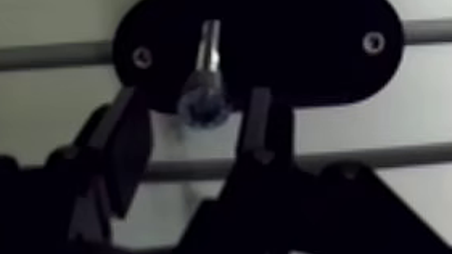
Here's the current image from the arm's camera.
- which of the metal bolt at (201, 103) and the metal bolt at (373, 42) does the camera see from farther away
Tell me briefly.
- The metal bolt at (373, 42) is further away.
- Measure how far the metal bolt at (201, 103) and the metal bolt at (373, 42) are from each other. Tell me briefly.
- Approximately 72 mm.
